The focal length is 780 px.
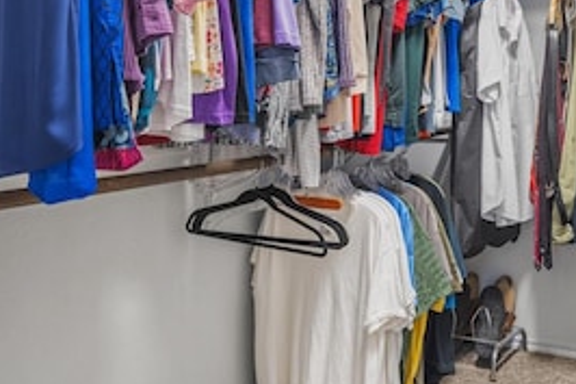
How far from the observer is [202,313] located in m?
2.44

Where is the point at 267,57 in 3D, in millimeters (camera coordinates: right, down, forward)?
(-46, -307, 1748)

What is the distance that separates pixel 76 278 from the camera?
198cm

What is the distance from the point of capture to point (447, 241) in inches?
107

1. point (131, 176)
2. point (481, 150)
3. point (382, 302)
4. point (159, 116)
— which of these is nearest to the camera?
point (159, 116)

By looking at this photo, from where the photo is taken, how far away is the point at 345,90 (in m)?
2.06

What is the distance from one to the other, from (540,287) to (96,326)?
2.11 meters

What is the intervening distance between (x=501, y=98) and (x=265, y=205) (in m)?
1.02

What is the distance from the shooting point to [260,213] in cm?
269

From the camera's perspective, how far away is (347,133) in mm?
2160

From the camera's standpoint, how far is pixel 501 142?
292 centimetres

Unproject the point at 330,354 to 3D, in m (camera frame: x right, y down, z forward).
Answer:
(0.14, 0.49, 2.48)

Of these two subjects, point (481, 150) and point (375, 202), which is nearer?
point (375, 202)

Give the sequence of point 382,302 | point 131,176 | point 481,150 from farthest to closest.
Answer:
point 481,150, point 382,302, point 131,176

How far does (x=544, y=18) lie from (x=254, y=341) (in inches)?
73.5

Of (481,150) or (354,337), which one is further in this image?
(481,150)

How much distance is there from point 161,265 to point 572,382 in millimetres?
1765

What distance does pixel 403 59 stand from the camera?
2.44 metres

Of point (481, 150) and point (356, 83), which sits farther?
point (481, 150)

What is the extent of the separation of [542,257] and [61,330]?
1853 millimetres

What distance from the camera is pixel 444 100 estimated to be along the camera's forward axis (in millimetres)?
2703

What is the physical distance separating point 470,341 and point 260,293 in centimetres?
123

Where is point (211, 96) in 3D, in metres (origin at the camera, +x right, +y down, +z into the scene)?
(-0.16, -0.20, 1.59)
